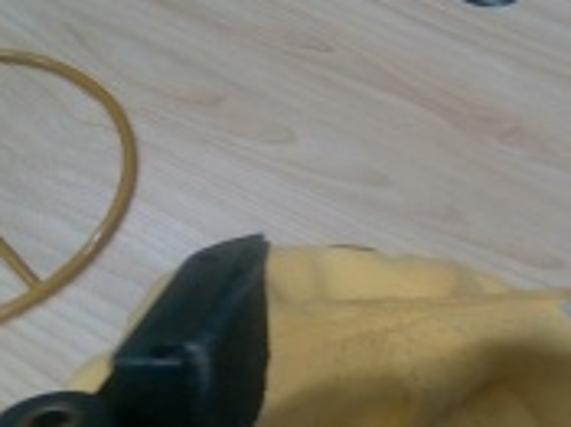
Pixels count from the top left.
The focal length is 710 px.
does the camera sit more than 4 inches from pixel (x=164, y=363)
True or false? False
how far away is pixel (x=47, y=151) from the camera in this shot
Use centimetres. 33.2 centimetres
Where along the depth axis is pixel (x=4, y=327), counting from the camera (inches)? 11.0 inches
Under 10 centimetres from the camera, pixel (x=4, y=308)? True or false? False
